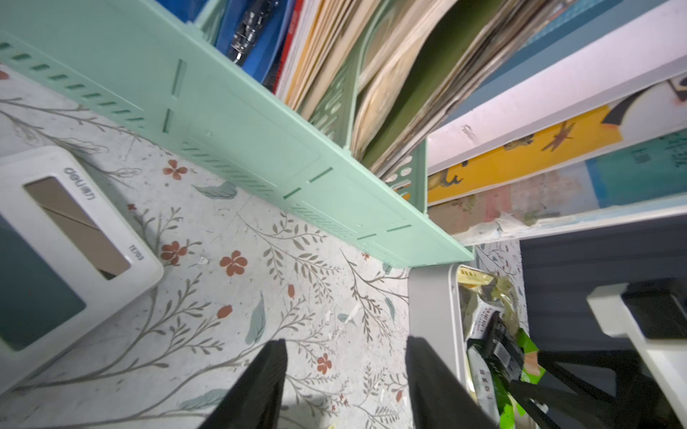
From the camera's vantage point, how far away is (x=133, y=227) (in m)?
0.136

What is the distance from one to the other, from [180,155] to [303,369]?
168 millimetres

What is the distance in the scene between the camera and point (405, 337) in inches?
10.50

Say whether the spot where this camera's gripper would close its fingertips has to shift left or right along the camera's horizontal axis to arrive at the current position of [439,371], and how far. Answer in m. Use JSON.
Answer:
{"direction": "right", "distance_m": 0.029}

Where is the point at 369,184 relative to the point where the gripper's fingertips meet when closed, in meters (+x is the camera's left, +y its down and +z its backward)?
(-0.017, -0.068, -0.057)

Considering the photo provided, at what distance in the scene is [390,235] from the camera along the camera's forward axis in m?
0.211

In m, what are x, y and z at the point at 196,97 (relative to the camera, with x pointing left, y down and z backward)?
(0.069, -0.052, -0.114)

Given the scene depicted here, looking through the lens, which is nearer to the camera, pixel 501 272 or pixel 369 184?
pixel 369 184

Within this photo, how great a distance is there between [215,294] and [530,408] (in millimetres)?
307

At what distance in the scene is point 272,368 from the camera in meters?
0.079

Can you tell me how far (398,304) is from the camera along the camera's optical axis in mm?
272

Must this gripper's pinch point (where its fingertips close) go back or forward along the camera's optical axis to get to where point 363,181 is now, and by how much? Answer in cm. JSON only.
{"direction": "forward", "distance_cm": 5.5}

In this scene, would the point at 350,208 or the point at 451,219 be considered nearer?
the point at 350,208

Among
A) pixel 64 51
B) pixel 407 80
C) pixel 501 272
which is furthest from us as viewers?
pixel 501 272

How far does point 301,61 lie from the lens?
141 mm

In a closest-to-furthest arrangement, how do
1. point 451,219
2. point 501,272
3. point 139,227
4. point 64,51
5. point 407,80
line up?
point 64,51
point 139,227
point 407,80
point 451,219
point 501,272

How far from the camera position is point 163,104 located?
121 mm

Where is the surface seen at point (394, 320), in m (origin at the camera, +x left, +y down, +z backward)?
(-0.056, 0.108, -0.262)

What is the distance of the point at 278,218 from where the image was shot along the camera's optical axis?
0.197m

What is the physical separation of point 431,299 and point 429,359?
0.205 metres

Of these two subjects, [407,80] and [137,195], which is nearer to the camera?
[137,195]

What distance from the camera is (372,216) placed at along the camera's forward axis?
0.188 metres

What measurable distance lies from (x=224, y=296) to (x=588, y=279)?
0.792 metres

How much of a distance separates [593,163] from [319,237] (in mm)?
205

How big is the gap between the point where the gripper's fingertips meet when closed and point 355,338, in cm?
13.9

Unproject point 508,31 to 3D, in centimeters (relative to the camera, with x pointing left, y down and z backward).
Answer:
(-7.4, -7.6, -10.8)

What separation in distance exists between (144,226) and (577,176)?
0.908ft
